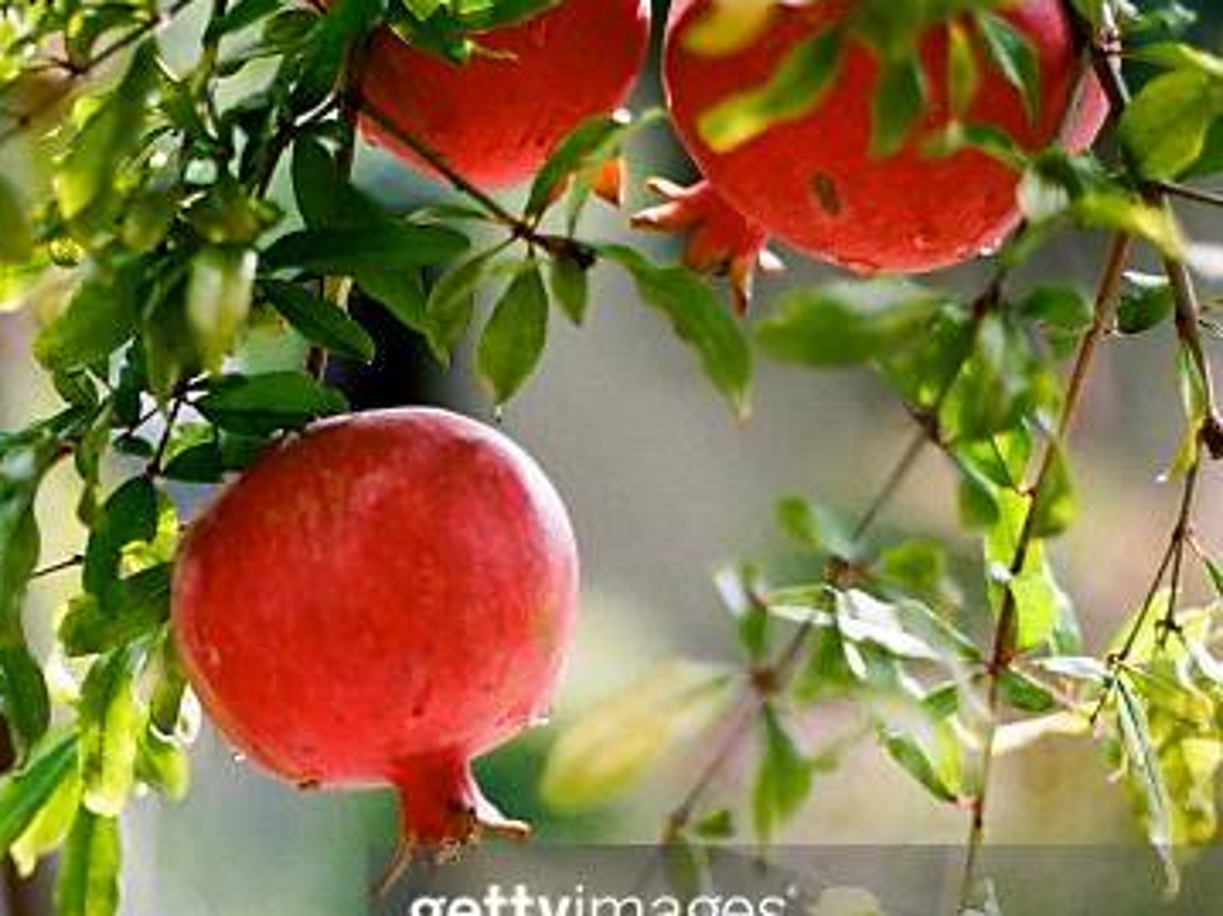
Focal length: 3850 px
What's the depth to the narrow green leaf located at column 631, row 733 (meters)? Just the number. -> 0.673
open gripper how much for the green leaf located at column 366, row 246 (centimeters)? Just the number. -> 1.3
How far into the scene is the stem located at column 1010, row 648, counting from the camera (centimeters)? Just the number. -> 81.9
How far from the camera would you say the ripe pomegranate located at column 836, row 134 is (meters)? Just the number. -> 0.736
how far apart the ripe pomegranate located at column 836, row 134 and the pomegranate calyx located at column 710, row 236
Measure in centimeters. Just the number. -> 10.1
